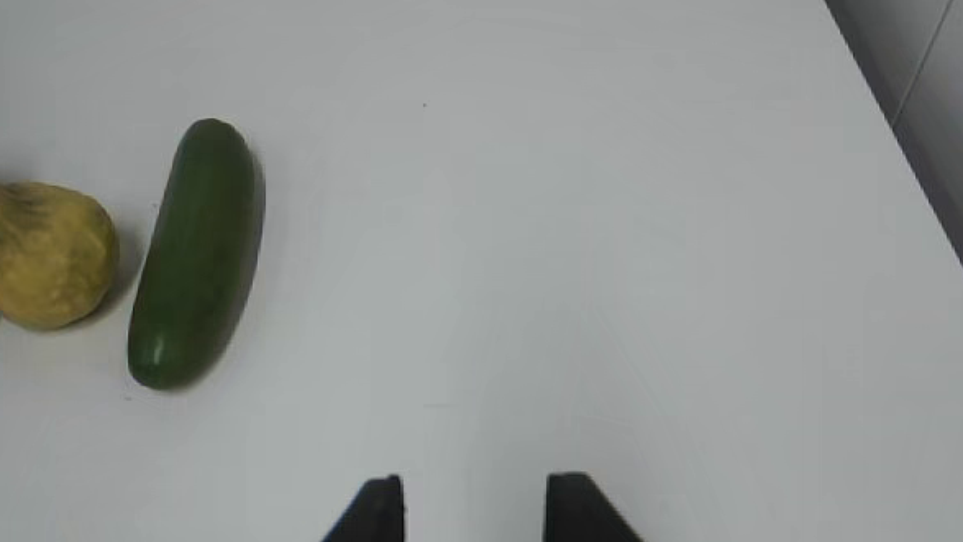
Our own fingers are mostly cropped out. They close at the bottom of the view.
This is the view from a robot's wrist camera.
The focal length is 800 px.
- the pear left-right offset from the gripper axis: left 0.200 meters
- the cucumber left-right offset from the gripper axis: left 0.134 meters
- depth to the pear: 0.387 meters
- axial distance tip to the cucumber: 0.298 meters
